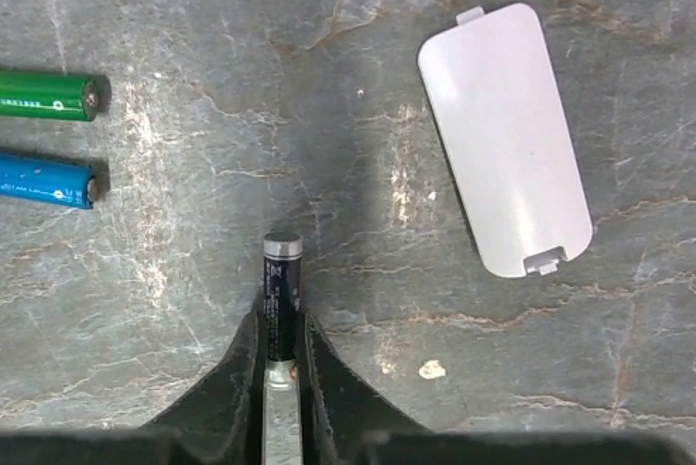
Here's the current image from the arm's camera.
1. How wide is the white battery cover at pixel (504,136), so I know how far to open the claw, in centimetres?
Roughly 2.8 centimetres.
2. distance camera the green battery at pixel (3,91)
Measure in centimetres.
Roughly 12.4 centimetres.
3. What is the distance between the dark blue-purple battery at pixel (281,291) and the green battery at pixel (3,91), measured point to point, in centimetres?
Roughly 7.9 centimetres.
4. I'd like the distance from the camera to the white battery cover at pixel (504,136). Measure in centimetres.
Roughly 12.8 centimetres.
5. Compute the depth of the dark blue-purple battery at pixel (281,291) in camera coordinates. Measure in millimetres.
Roughly 138 millimetres.
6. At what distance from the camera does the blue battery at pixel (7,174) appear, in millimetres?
Roughly 131 millimetres.
